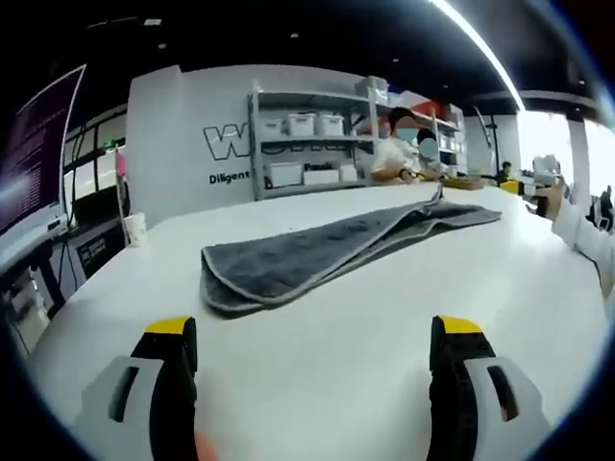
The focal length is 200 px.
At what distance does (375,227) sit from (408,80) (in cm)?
417.9

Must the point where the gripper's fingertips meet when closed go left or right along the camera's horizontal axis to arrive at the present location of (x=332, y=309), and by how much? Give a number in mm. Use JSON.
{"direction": "right", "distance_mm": 22}

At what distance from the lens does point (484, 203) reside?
1.973ft

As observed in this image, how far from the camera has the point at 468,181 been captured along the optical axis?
1016 millimetres

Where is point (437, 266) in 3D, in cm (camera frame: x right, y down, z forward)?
(16.4, 4.8, 22.6)

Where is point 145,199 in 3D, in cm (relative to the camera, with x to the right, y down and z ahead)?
(-209.1, -38.5, 191.8)

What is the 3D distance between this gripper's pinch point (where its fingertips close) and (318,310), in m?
0.061

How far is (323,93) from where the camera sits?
2.020 meters

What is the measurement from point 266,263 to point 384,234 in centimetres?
20.7

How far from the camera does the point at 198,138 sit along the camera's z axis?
6.920ft

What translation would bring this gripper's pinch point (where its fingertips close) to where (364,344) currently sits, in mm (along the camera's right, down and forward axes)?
(42, 36, 8)

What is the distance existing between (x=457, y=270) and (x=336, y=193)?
0.859 meters

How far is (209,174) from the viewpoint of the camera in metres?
2.289

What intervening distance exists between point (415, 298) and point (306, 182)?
2282 mm

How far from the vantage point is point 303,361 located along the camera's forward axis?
122 millimetres

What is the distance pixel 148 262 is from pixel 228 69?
9.669 feet

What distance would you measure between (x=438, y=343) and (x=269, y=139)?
2177 mm

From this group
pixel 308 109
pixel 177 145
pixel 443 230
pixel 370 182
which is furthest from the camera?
pixel 308 109

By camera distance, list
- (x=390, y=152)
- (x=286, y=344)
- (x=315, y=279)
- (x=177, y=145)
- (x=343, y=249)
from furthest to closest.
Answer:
1. (x=177, y=145)
2. (x=390, y=152)
3. (x=343, y=249)
4. (x=315, y=279)
5. (x=286, y=344)

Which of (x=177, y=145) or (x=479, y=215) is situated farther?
(x=177, y=145)

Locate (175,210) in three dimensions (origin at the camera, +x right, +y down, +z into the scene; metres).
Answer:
(-1.739, -0.243, 2.179)

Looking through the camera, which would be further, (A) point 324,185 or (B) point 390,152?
(A) point 324,185

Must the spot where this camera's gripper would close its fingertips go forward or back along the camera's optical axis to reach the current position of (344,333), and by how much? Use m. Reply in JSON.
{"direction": "forward", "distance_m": 0.023}

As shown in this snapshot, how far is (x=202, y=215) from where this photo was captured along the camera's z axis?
2.552 ft

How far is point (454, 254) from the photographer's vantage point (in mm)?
252

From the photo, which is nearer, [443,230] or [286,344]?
[286,344]

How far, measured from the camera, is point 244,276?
0.696ft
